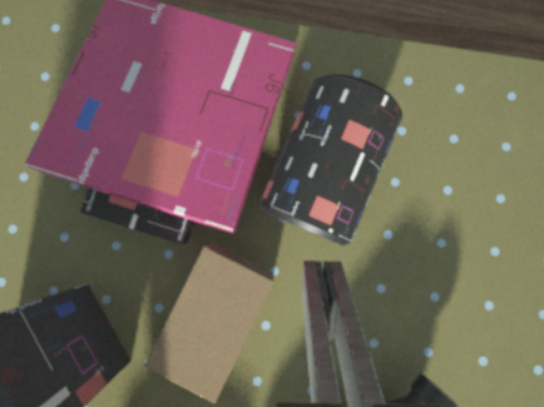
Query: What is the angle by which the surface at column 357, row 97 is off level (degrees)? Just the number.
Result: 5
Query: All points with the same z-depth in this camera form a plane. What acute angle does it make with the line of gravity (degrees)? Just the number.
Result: 87
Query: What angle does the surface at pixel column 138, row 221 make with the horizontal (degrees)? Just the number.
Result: 0
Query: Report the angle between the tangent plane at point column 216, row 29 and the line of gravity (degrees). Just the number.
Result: 81
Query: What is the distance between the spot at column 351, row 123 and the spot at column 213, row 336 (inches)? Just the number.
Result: 7
